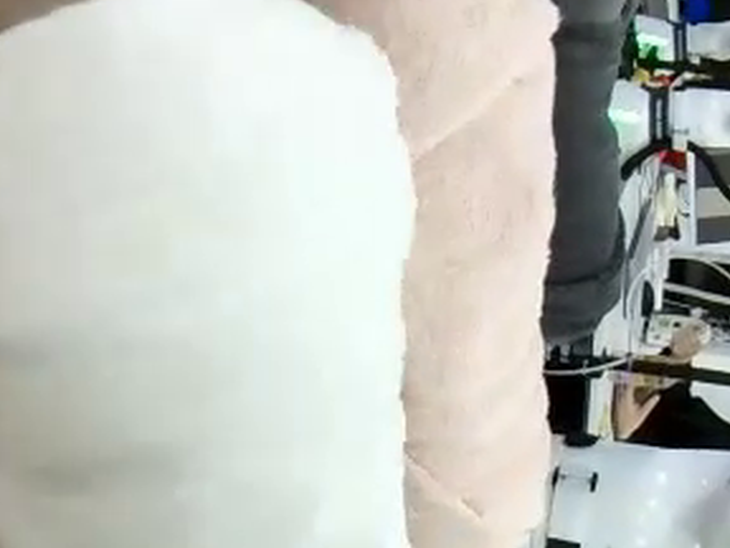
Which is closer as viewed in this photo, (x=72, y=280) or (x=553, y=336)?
(x=72, y=280)

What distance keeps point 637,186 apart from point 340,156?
1964mm

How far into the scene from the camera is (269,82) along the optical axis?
0.11 metres

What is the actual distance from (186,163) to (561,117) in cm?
32.3

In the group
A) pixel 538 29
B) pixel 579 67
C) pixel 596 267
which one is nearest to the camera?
pixel 538 29

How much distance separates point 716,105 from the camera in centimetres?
160.9

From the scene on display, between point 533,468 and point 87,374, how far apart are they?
8.60 inches

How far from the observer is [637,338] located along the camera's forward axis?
2251mm

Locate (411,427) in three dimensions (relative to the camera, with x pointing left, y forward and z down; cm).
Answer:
(-1.5, 28.0, 4.7)

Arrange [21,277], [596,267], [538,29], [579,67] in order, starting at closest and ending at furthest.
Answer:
[21,277] → [538,29] → [579,67] → [596,267]

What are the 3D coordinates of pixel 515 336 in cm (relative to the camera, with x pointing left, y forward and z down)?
(-4.6, 27.6, 1.8)

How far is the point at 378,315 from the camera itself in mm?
134

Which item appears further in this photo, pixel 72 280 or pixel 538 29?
pixel 538 29

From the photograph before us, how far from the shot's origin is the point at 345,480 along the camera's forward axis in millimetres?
131

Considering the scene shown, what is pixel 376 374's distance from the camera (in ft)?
0.44

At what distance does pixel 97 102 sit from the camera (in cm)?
10.5

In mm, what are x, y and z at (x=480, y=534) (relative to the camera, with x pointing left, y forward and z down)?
(-40, 296, 85)

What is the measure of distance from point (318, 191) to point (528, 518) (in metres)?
0.22

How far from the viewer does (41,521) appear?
121mm

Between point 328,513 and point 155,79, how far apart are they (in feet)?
0.21

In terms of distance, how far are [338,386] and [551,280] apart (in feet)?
1.08

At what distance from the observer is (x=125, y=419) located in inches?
4.53

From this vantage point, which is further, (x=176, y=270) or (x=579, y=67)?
(x=579, y=67)
